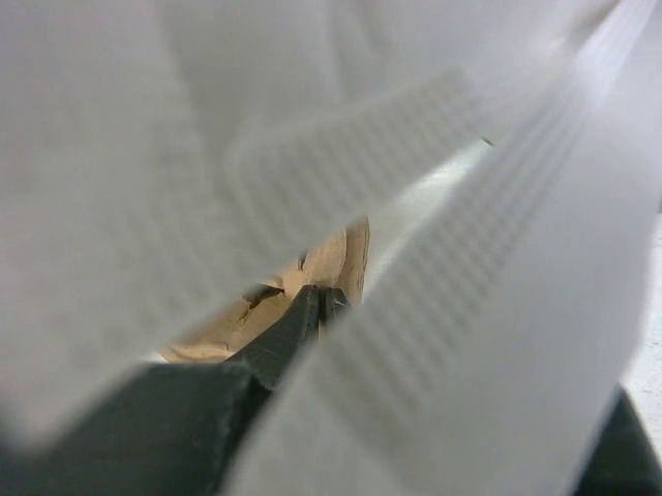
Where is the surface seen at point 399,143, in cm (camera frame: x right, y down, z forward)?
(3.5, -5.1, 19.9)

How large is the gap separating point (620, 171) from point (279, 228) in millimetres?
164

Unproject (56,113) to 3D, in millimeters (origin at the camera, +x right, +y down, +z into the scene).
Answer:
(-129, -63, 191)

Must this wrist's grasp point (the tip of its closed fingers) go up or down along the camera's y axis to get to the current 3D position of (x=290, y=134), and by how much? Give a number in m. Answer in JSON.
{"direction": "up", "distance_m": 0.073}

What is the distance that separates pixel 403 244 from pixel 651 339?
123mm

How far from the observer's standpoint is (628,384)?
0.196 metres

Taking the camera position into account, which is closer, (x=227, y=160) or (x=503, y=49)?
(x=503, y=49)

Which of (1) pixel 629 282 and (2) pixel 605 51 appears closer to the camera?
(2) pixel 605 51

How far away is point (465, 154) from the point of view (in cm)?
20.1

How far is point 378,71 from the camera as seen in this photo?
0.617ft

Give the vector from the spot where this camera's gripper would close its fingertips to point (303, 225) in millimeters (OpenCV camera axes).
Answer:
(-10, -29, 57)

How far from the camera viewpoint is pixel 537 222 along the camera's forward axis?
200 millimetres

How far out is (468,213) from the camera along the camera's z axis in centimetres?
20.3

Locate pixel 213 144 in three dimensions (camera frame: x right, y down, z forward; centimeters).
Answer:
(-5.7, -5.1, 20.2)

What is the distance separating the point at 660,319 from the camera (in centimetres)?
18.6

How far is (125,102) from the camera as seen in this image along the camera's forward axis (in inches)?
7.66

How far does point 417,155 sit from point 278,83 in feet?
0.246

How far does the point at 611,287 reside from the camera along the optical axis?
197 mm

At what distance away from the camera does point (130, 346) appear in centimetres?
19.0

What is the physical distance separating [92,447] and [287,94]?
0.605 ft

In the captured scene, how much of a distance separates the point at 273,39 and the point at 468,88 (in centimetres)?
9.2

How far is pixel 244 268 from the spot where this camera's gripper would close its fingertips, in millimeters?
72

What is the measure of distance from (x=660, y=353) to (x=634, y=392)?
2.3 cm

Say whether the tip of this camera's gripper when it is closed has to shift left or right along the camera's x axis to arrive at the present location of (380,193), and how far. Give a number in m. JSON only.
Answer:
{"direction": "right", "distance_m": 0.029}
